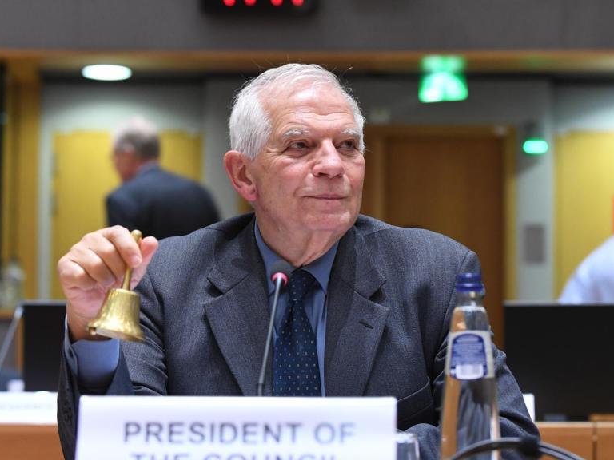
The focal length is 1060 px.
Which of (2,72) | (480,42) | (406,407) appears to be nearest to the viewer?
(406,407)

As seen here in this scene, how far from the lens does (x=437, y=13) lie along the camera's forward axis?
14.3 feet

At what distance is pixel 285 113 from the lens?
179 cm

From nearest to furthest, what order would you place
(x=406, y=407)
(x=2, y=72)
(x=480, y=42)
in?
(x=406, y=407), (x=480, y=42), (x=2, y=72)

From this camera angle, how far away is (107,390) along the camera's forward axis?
1.48m

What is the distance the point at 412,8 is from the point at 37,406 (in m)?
2.69

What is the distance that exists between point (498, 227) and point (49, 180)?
304 cm

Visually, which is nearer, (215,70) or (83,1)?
(83,1)

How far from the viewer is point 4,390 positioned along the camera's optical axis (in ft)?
10.5

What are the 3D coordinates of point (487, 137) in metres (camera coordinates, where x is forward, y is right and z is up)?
(7.16, 1.22, 0.62)

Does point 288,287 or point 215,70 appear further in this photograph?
point 215,70

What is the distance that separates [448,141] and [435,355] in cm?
554

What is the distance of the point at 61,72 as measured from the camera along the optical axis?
7.02 metres

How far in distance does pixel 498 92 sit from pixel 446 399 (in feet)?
19.3

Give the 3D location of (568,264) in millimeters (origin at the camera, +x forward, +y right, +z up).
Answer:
(7015, 1726, -230)

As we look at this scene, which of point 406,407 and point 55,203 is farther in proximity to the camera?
point 55,203

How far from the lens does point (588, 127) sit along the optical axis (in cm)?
704

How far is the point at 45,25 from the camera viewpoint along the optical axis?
4395mm

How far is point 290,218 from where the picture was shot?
178 cm

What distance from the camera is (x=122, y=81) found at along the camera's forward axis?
7.14 metres

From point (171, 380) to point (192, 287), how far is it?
166 mm

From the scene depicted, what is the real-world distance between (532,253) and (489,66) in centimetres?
129

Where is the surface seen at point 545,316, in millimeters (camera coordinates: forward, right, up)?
(2513, 565, -205)
